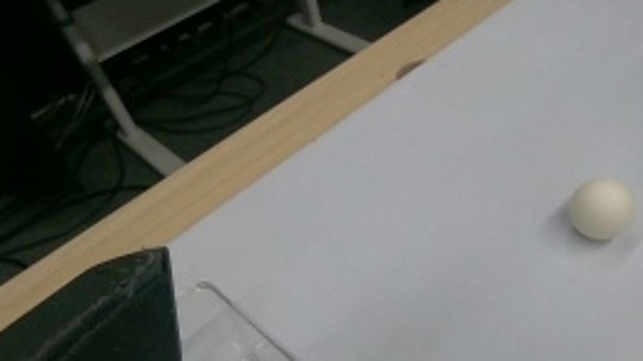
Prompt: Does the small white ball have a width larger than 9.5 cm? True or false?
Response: False.

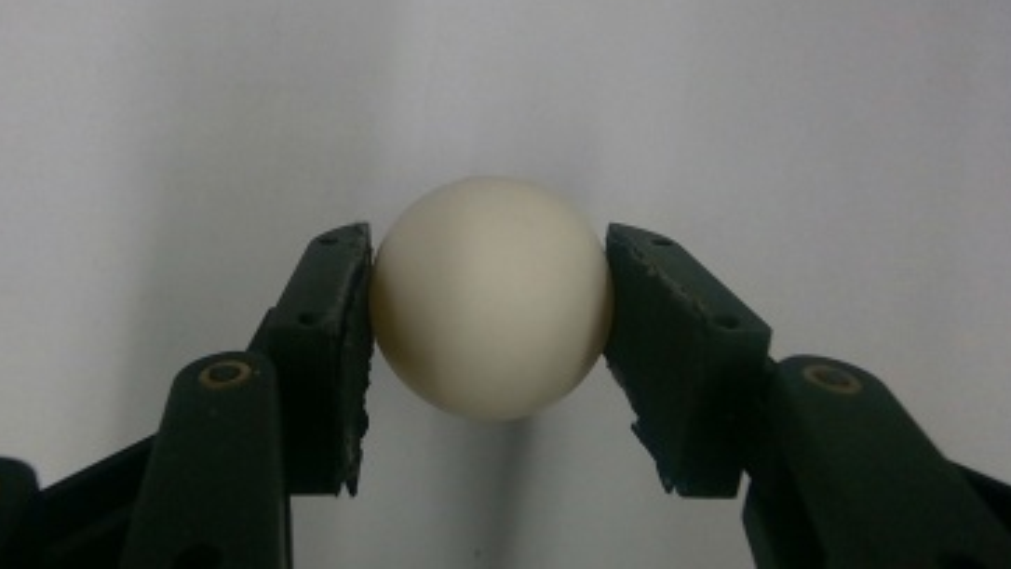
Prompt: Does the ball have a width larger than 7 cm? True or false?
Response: False.

